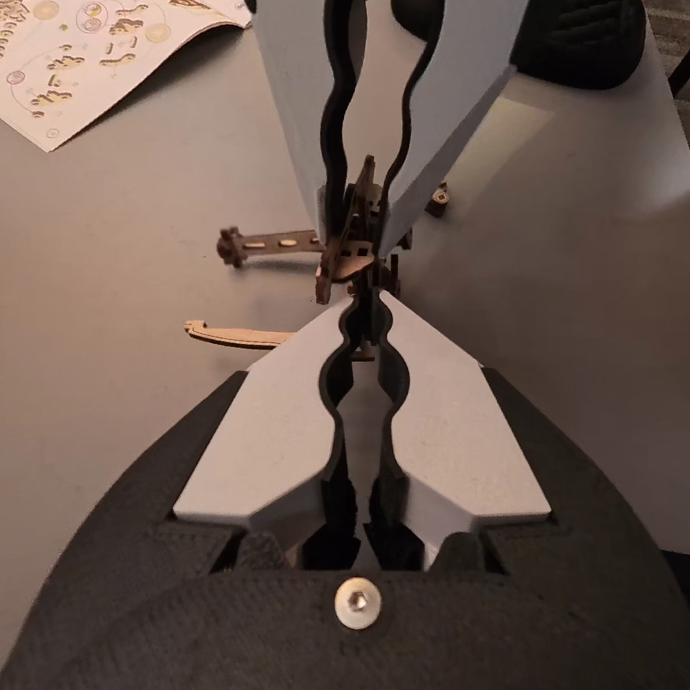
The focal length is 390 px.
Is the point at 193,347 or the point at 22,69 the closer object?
the point at 193,347

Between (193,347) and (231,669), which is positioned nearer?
(231,669)

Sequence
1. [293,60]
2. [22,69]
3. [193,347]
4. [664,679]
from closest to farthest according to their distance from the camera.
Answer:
[664,679] → [293,60] → [193,347] → [22,69]

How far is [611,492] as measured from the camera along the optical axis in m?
0.07

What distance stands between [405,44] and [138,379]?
0.908 ft

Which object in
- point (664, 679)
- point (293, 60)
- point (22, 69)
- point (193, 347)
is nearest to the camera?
point (664, 679)

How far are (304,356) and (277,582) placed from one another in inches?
2.15

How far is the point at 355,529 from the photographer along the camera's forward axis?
0.16 metres

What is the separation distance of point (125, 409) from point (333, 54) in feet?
0.50

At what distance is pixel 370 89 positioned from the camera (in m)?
0.25

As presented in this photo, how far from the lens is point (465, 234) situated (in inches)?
8.29

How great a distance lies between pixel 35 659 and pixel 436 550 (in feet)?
0.19

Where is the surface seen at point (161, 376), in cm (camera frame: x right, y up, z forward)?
(-7.9, -1.3, 17.8)

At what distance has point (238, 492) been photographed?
7.0cm

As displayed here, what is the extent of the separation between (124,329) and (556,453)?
0.593ft

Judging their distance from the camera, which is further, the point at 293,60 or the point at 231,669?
the point at 293,60

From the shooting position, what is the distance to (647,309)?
198 millimetres

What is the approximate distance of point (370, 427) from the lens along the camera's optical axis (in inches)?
6.79

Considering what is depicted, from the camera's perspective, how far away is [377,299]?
122mm

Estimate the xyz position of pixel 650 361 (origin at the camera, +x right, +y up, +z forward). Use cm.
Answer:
(15.3, -0.8, 18.7)

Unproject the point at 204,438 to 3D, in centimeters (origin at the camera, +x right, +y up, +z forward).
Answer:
(-2.8, -1.8, 8.1)

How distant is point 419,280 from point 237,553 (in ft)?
0.53

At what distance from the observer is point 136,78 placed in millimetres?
233
